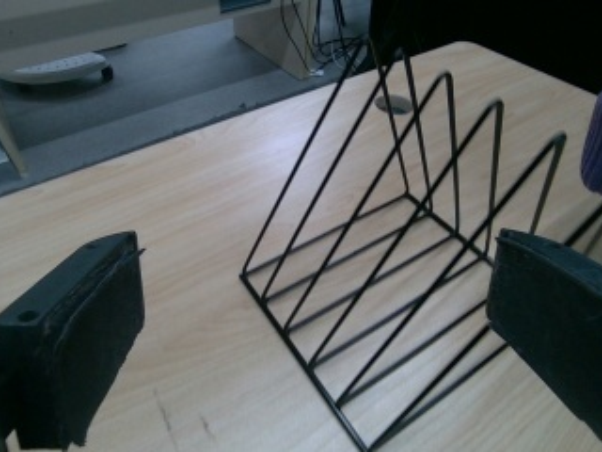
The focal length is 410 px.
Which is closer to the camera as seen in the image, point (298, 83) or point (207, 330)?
point (207, 330)

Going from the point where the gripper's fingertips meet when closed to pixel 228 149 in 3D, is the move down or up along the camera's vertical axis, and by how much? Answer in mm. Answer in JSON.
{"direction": "up", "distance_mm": 93}

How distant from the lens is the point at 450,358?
0.984ft

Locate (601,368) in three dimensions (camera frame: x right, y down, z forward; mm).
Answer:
(48, 23, 69)

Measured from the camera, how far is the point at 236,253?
0.353m

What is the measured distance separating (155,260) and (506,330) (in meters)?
0.301

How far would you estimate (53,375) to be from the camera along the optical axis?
5.9 cm

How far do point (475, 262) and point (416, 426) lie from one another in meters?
0.153

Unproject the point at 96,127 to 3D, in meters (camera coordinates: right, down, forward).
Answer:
(-0.753, -0.365, 1.450)

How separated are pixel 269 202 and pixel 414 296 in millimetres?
159

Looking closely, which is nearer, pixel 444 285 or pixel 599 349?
pixel 599 349

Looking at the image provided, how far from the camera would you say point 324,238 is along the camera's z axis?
37.0cm

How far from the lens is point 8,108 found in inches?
59.35

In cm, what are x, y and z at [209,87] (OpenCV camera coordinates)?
(-38.4, -57.9, 168.5)

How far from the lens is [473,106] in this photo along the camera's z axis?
542mm

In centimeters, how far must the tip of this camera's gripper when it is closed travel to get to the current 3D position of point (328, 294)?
22.2

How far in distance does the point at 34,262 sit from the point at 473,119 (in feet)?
1.654

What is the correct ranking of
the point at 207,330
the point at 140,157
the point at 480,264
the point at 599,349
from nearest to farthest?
the point at 599,349
the point at 207,330
the point at 480,264
the point at 140,157

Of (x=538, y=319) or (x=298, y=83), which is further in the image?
(x=298, y=83)

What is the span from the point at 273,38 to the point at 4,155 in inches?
46.08

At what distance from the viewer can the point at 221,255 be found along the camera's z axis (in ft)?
1.148

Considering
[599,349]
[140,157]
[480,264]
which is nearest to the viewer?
[599,349]

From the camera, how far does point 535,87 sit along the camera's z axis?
1.913ft

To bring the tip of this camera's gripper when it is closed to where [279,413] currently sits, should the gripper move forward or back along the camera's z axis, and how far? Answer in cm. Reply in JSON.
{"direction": "forward", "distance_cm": 15.2}

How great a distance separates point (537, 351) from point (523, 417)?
0.236m

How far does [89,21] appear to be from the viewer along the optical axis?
1142 millimetres

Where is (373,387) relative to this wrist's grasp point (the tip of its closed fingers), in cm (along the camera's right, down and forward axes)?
(4.8, 10.2, 16.8)
